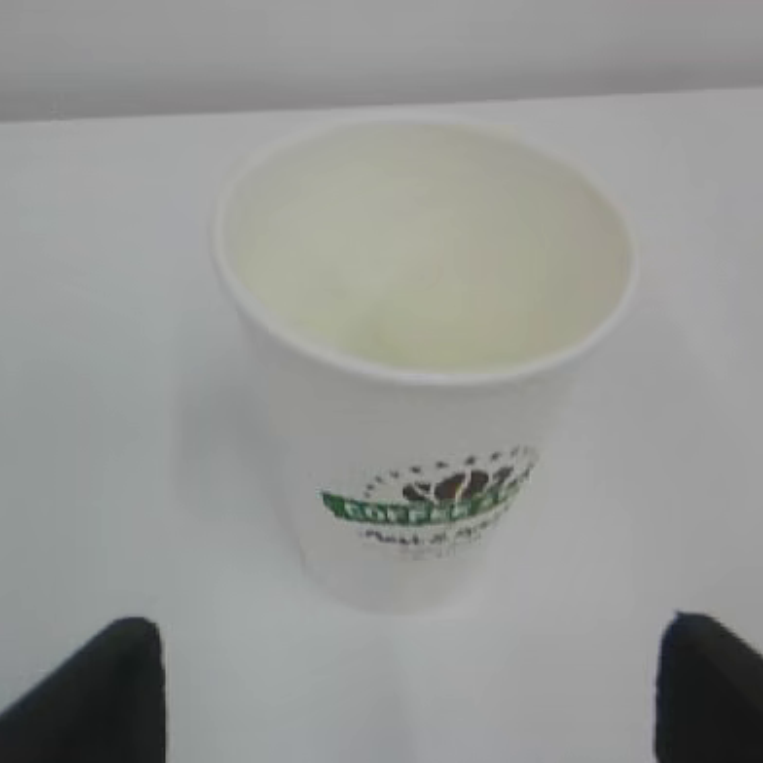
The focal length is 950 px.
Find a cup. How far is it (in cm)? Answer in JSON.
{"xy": [425, 273], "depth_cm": 24.9}
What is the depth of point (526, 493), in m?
0.298
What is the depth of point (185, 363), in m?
0.324
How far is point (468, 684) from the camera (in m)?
0.258
